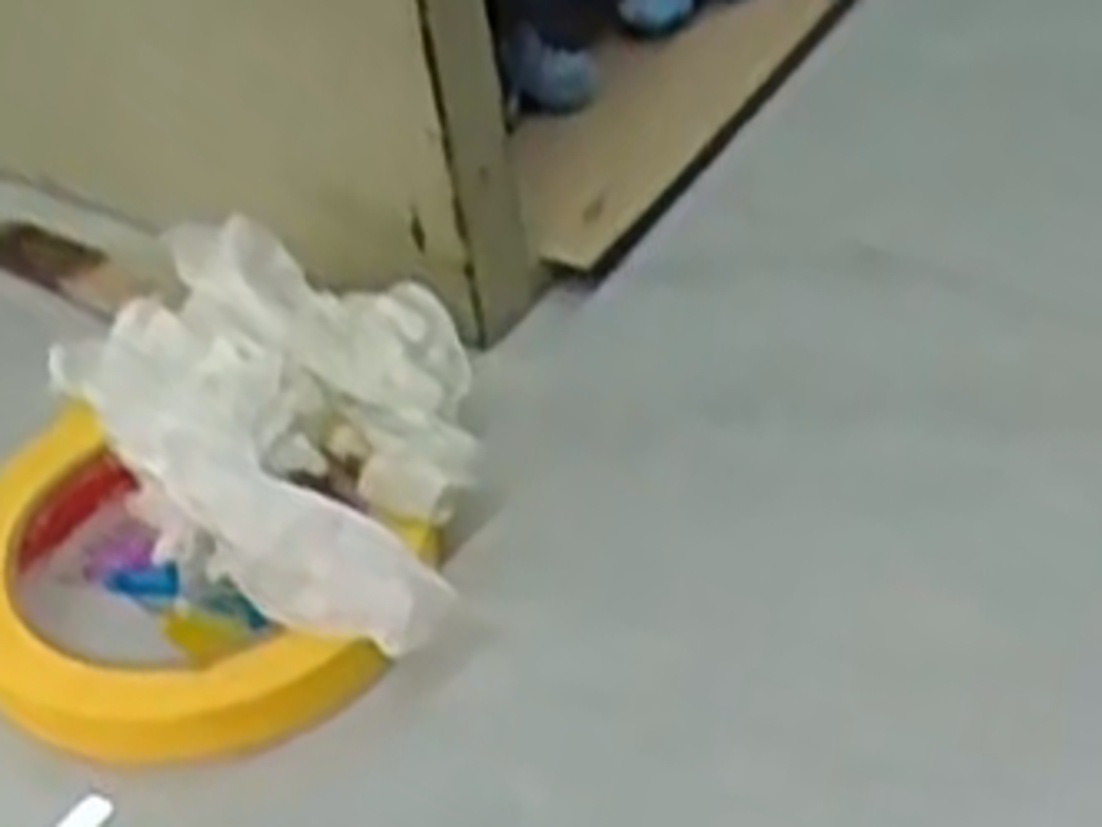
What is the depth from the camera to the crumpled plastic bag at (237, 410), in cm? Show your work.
Edges: (262, 227), (262, 614)
Physical span across the line of sight ≈ 8.6 cm
Span in the image = 614 - 227 = 387 px
Focal length ≈ 2310 px
Depth = focal length · physical span / span in the image = 2310 · 8.6 / 387 = 51.3 cm
